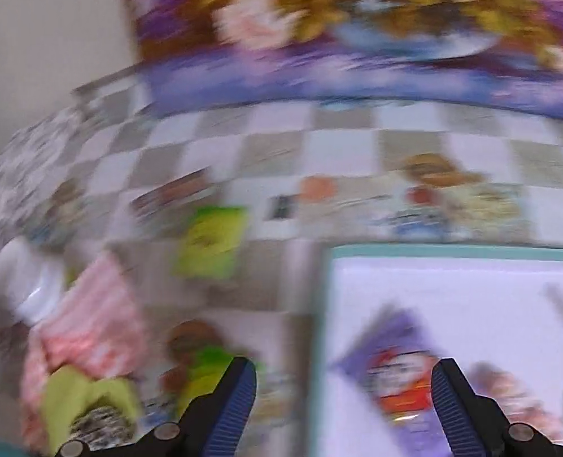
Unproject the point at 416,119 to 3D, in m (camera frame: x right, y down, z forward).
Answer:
(0.134, -0.116, 0.327)

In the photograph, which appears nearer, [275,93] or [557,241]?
[557,241]

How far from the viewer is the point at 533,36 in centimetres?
25.0

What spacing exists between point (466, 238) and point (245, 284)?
179 mm

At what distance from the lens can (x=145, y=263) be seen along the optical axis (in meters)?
0.305

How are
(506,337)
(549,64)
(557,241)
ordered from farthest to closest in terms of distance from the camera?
1. (549,64)
2. (557,241)
3. (506,337)

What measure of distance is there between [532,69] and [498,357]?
0.997 ft

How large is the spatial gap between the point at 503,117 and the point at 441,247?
211 mm

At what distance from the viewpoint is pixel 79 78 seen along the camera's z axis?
50.6 centimetres

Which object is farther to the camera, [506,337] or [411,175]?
[411,175]

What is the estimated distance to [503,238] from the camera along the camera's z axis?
239mm

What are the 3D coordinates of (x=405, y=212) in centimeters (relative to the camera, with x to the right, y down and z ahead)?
(10.1, -1.4, 27.1)

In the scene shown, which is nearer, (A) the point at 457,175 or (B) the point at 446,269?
(B) the point at 446,269

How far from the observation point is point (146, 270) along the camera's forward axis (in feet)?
0.985

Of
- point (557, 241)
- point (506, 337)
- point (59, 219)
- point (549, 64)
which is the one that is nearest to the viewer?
point (506, 337)

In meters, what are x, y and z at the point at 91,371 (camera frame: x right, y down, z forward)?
(-0.156, 0.105, 0.229)

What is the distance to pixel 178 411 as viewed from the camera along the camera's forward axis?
0.740ft

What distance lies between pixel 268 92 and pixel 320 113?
0.222 ft

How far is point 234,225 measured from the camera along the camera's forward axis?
0.273m

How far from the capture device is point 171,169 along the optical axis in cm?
36.2

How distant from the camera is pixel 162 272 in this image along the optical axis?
294 millimetres

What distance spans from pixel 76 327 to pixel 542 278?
381mm

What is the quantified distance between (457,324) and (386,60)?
0.882 ft
